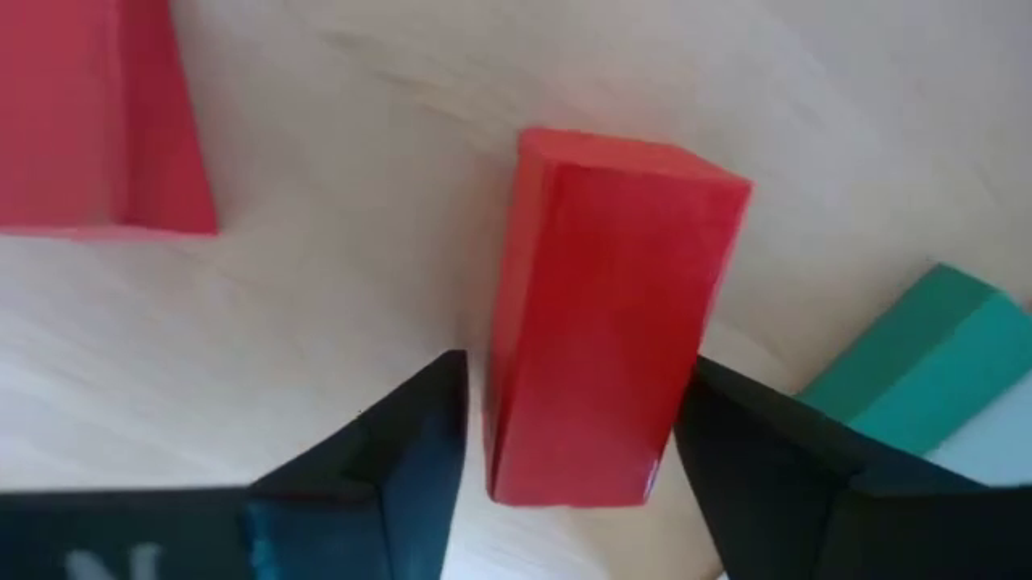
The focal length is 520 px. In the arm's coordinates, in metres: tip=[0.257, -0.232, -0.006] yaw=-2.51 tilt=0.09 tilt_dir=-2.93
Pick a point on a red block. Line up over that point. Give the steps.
Red block: pixel (605, 306)
Going straight down, the gripper lands at: (564, 374)
Error right in the picture: about 0.002 m
Error up in the picture: about 0.026 m
Picture right, in the arm's axes = (cos(yaw), sin(yaw)) = (cos(-2.51), sin(-2.51)) = (-0.807, -0.590)
Picture up, in the arm's axes = (-sin(yaw), cos(yaw)) = (0.590, -0.807)
Move = error right * picture right + error up * picture up = 0.002 * (-0.807, -0.590) + 0.026 * (0.590, -0.807) = (0.014, -0.022) m
New position = tip + move = (0.257, -0.232) + (0.014, -0.022) = (0.271, -0.254) m
Length of the move = sqrt(0.014^2 + (-0.022)^2) = 0.026 m
Already lined up (within 0.02 m)? 0.026 >= 0.02, so no
